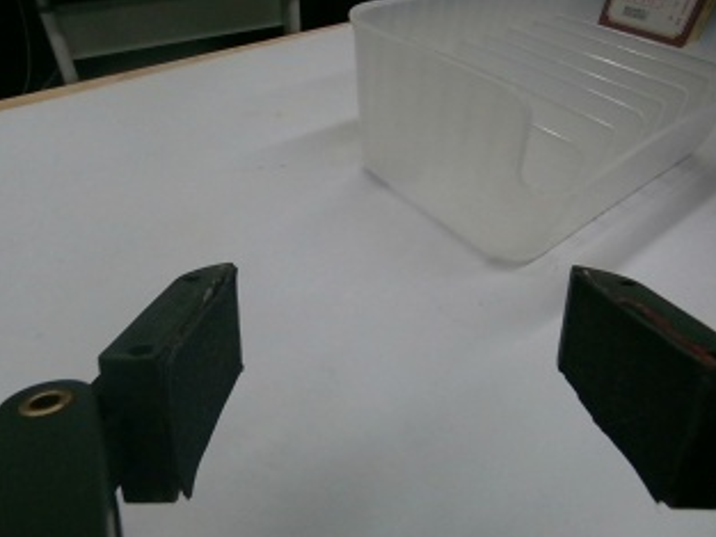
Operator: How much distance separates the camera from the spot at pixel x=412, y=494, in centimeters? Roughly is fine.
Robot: 17
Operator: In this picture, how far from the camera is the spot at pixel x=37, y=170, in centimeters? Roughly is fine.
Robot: 30
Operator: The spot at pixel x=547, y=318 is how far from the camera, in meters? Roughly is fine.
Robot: 0.23
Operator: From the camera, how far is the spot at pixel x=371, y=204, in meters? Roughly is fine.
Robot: 0.29
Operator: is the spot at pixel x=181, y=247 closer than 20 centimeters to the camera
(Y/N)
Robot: N
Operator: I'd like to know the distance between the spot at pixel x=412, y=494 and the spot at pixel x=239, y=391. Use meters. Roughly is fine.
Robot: 0.08
